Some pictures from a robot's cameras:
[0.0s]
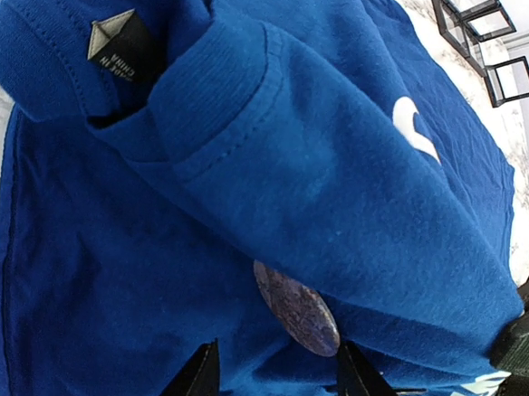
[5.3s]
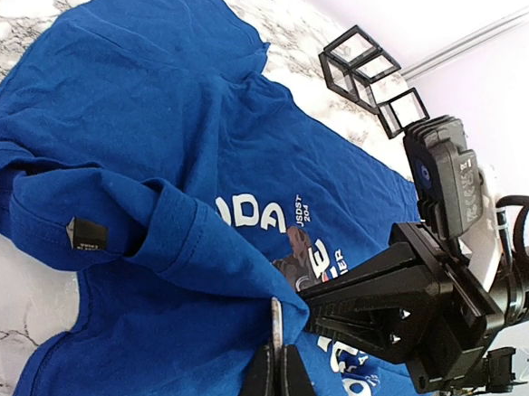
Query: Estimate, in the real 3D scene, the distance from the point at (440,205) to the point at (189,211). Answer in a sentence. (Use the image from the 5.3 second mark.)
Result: The distance is about 4.5 in.
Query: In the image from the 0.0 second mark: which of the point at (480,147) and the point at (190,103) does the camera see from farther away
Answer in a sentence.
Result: The point at (480,147) is more distant.
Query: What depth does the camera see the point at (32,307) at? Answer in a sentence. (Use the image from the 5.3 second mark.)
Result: That's 5.2 in.
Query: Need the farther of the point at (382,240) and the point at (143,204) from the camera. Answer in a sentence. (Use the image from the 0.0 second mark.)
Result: The point at (143,204) is further.
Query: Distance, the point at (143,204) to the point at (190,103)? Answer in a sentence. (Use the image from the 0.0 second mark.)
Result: It's about 2.7 in.
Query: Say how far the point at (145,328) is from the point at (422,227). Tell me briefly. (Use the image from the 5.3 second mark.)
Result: About 7.1 in, straight-line.
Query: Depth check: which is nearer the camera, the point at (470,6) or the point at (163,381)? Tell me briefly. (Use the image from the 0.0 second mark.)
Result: The point at (163,381), by the look of it.
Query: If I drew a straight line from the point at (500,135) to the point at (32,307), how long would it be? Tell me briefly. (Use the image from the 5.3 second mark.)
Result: Close to 35.1 in.
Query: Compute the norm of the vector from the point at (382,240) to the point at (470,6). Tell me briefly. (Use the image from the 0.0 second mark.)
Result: Close to 17.8 in.
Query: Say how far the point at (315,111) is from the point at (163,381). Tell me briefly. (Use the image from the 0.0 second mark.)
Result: Roughly 4.9 in.
